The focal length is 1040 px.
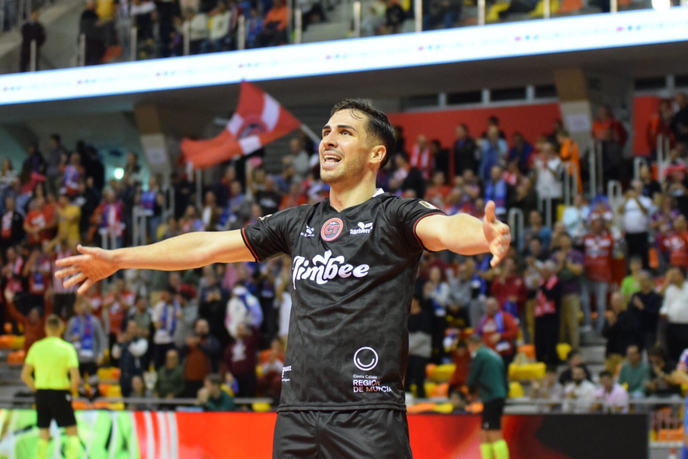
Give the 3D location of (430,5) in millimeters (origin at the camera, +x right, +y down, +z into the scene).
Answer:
(1575, -4086, 18986)

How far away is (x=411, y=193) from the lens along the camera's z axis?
1819 centimetres

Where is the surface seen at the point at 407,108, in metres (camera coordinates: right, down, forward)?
(1.57, -2.98, 25.54)

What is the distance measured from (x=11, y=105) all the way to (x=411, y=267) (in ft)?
71.3

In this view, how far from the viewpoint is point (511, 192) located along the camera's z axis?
1796cm

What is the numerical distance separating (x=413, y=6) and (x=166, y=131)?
7.55 m

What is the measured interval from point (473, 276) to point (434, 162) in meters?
3.20

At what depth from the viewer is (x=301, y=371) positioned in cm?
397

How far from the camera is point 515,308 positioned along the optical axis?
1618 centimetres

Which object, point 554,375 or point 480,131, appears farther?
point 480,131

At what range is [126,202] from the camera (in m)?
21.7

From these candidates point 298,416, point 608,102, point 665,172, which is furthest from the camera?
point 608,102

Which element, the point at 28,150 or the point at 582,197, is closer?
the point at 582,197

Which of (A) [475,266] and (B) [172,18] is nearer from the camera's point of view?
(A) [475,266]

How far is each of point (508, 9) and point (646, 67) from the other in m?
3.63

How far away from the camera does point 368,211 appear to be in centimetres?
412

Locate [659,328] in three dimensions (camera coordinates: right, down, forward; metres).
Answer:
(4.64, 1.45, 15.25)

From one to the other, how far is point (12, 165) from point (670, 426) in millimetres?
18471

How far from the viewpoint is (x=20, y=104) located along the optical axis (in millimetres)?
23779

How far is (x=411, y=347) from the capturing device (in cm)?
1580

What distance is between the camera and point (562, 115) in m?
20.2

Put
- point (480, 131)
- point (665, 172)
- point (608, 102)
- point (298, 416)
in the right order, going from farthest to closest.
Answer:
point (480, 131) > point (608, 102) > point (665, 172) > point (298, 416)

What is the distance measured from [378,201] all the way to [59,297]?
17373 millimetres
